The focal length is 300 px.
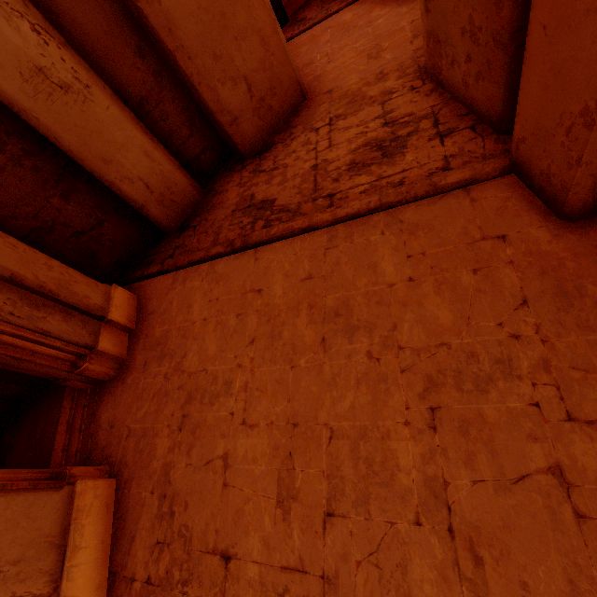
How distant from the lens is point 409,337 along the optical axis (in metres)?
3.00

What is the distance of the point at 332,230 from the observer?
163 inches

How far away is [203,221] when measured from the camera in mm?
5727

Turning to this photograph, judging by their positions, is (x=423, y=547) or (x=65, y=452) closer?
(x=423, y=547)

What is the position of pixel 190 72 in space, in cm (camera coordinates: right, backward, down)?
(-173, -479, -363)

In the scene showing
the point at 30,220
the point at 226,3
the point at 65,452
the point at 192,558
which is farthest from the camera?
the point at 30,220

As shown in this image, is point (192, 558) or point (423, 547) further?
point (192, 558)

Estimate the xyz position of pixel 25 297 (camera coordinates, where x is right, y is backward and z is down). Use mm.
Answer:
(-3601, -3939, -18)

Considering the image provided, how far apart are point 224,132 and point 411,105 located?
340 cm

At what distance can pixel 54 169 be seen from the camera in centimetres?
476

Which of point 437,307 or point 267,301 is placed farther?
point 267,301

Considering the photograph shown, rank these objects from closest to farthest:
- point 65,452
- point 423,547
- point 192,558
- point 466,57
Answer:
point 423,547
point 192,558
point 466,57
point 65,452

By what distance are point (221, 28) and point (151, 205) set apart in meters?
3.07

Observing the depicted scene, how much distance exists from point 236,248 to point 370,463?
356cm

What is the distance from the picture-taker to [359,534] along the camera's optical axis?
244 centimetres

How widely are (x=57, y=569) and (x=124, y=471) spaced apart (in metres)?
0.99

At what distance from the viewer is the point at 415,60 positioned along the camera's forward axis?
16.8ft

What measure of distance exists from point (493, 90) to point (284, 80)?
3.83 meters

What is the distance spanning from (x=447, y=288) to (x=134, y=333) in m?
4.78

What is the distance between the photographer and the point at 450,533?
7.25ft

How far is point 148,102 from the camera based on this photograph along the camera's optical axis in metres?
5.07

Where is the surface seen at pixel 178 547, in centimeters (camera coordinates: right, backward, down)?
(-123, -305, 254)

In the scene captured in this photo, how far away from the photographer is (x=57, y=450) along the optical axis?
4.30 metres
